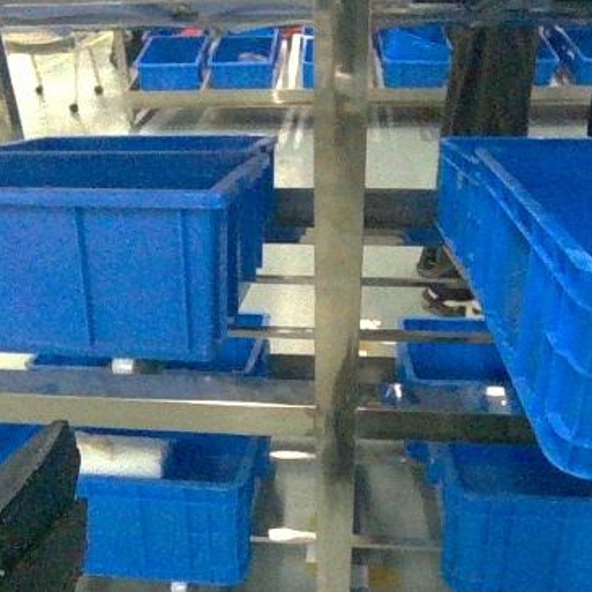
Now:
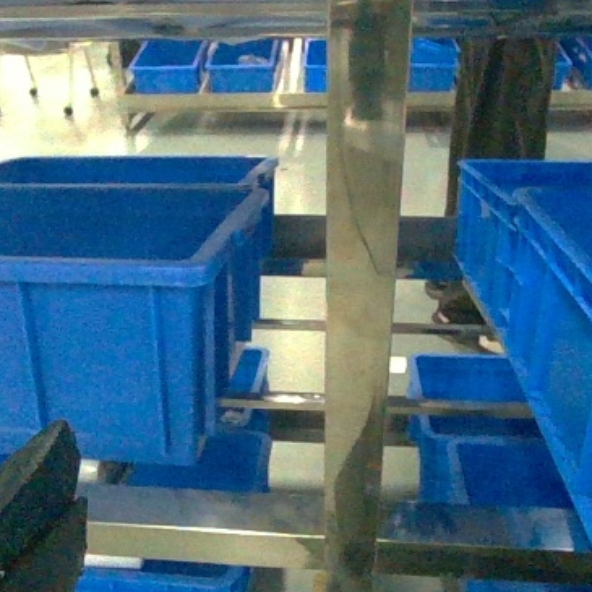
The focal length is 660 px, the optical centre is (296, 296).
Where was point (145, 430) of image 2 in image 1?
[172, 330]
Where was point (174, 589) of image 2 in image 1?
[189, 493]
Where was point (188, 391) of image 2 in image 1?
[207, 297]
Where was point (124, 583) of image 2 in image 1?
[146, 488]
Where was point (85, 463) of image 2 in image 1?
[122, 361]
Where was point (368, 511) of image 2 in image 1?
[350, 382]
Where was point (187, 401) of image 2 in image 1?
[206, 305]
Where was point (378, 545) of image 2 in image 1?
[358, 413]
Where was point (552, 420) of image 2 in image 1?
[502, 329]
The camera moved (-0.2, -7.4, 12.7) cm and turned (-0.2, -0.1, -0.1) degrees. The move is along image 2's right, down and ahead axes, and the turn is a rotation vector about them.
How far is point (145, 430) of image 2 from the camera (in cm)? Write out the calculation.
Match in image 1: (172, 330)
Lens distortion: small
With the camera's turn undone = (172, 330) rotated by (0.2, 0.1, 0.1) degrees = (173, 327)
Shift in y = 327 - 430 = -103 px
Pixels from centre = 327 - 296 = 31 px
Depth = (focal length * move down - pixels from centre * move ahead) / shift = (660 * (-7.4) - 31 * 12.7) / (-103) = (-4884 - 393.7) / (-103) = -5277.7 / (-103) = 51.2 cm
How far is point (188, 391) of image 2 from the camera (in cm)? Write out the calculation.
Match in image 1: (207, 297)
Lens distortion: small
With the camera's turn undone = (207, 297) rotated by (0.2, 0.1, 0.1) degrees = (208, 295)
Shift in y = 295 - 391 = -96 px
Pixels from centre = 295 - 296 = -1 px
Depth = (focal length * move down - pixels from centre * move ahead) / shift = (660 * (-7.4) - (-1) * 12.7) / (-96) = (-4884 - (-12.7)) / (-96) = -4871.3 / (-96) = 50.7 cm
